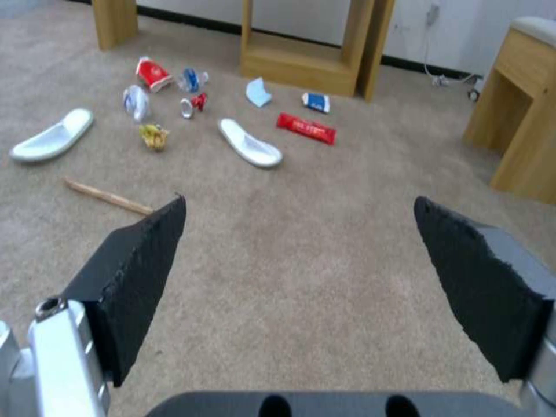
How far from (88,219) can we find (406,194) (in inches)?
36.06

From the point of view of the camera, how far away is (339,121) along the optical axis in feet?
3.942

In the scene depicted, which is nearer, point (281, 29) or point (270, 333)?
point (270, 333)

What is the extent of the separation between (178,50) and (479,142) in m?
1.542

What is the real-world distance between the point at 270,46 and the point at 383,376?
4.282ft

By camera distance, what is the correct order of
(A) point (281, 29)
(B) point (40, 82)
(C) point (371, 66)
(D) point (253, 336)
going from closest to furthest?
(D) point (253, 336)
(B) point (40, 82)
(C) point (371, 66)
(A) point (281, 29)

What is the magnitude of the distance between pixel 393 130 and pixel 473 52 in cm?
121.5

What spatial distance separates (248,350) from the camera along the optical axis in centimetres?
50.5

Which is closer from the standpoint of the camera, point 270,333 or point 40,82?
point 270,333

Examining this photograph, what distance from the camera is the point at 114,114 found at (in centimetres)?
96.4

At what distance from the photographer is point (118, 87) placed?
110.4 centimetres

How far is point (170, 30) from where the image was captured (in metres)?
1.702

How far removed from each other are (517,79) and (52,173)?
5.041 ft

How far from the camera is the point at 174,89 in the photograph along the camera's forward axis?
116.7 cm

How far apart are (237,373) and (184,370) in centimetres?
9.0

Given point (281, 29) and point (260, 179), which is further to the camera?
point (281, 29)

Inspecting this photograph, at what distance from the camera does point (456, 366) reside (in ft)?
1.783

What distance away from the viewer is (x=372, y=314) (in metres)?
0.595

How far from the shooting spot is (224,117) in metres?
1.068

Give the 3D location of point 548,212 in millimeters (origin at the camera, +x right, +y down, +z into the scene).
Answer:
(972, 13, 977)

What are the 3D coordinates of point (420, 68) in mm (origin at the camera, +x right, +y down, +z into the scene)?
(1011, -743, 1949)

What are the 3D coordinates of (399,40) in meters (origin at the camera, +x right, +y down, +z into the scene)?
(0.832, -0.863, 1.881)

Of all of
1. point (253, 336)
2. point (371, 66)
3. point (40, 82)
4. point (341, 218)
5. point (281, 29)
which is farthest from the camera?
point (281, 29)
